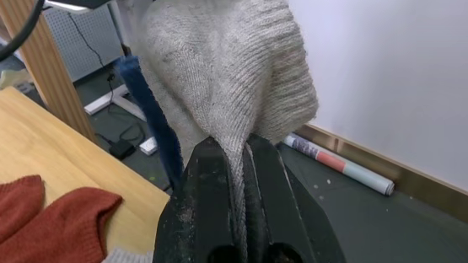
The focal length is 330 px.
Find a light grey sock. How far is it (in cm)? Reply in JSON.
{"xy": [227, 67], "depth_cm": 9.5}
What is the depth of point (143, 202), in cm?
29.9
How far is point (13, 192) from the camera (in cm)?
31.9
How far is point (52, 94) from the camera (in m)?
0.478
